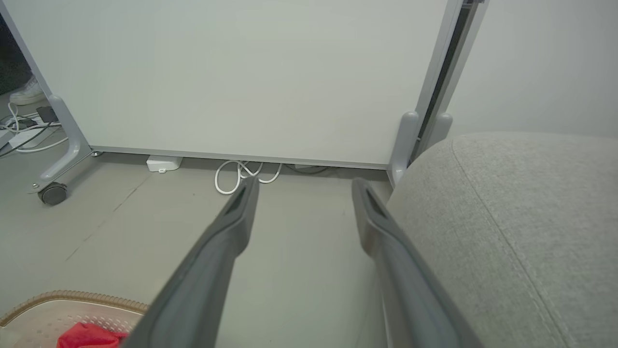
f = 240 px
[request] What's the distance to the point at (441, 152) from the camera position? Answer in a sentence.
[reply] Judging by eye, the point at (441, 152) is 29.0 cm from the camera.
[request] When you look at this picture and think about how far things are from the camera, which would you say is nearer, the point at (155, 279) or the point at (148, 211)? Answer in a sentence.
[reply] From the camera's viewpoint, the closer of the point at (155, 279) and the point at (148, 211) is the point at (155, 279).
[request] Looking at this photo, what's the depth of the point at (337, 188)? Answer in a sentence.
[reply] Measured from the camera, the point at (337, 188) is 71.1 cm away.
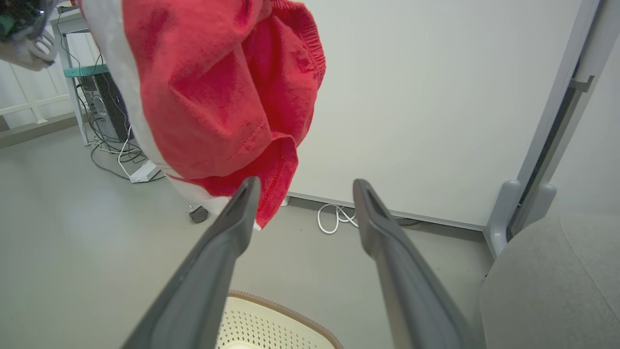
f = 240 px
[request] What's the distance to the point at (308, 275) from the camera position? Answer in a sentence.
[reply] Judging by eye, the point at (308, 275) is 66.0 cm from the camera.
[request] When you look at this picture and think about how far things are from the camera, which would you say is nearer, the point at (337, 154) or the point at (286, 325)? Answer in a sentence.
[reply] From the camera's viewpoint, the closer of the point at (337, 154) and the point at (286, 325) is the point at (286, 325).
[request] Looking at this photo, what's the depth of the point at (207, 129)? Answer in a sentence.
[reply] Measured from the camera, the point at (207, 129) is 10.3 cm away.
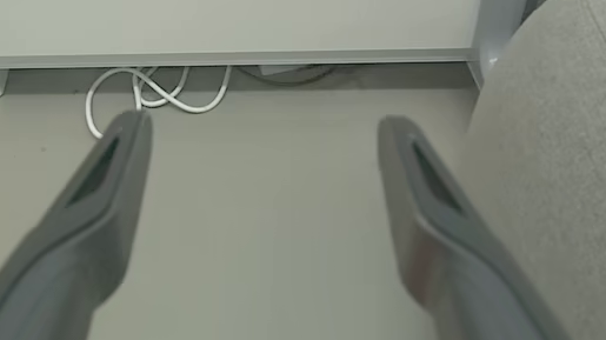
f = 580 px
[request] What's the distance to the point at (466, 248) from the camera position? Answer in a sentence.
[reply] Judging by eye, the point at (466, 248) is 7.8 cm from the camera.
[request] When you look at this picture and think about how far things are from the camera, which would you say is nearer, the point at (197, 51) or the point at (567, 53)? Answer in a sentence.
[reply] From the camera's viewpoint, the closer of the point at (197, 51) and the point at (567, 53) is the point at (567, 53).
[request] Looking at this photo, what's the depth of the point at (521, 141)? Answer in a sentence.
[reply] Measured from the camera, the point at (521, 141) is 33.3 cm away.
